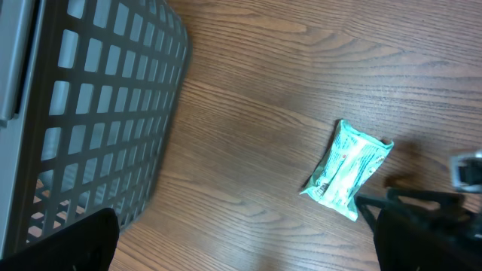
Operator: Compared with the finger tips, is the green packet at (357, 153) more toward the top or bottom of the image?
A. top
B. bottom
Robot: A. top
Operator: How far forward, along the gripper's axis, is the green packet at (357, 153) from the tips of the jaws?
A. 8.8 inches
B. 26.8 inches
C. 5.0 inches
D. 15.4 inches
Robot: A. 8.8 inches
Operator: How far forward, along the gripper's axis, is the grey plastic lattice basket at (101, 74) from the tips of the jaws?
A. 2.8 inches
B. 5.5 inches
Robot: B. 5.5 inches
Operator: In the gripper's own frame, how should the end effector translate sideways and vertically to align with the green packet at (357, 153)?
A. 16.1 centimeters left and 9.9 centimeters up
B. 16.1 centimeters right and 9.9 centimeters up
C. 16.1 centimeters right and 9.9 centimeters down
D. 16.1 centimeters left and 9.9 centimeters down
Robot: C. 16.1 centimeters right and 9.9 centimeters down
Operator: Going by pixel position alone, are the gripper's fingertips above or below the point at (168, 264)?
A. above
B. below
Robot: A. above
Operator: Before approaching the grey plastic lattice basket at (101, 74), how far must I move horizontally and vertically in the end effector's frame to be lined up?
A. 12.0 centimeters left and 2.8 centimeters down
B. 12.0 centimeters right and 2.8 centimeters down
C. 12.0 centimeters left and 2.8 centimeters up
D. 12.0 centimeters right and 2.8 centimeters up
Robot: C. 12.0 centimeters left and 2.8 centimeters up
